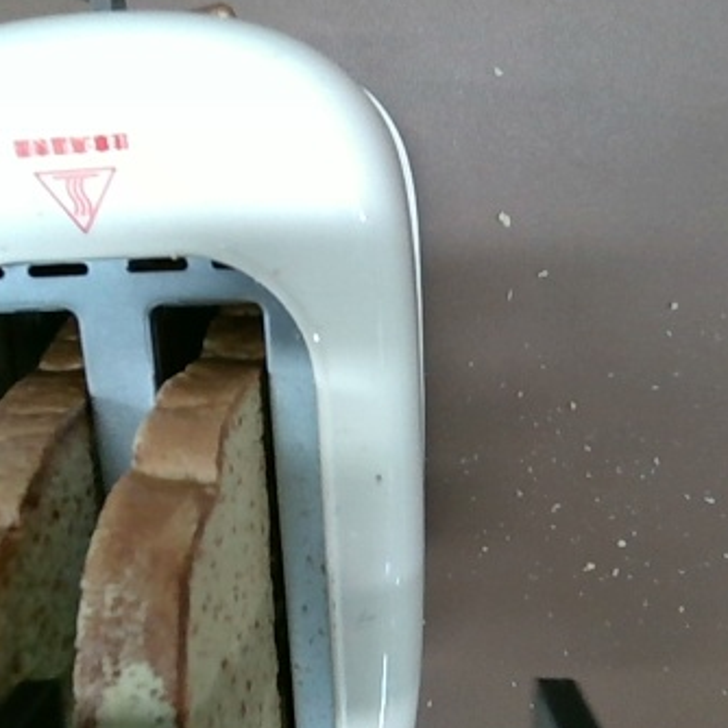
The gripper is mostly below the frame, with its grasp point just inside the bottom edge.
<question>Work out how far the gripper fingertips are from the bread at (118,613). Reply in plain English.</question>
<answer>Something like 5.3 centimeters.</answer>
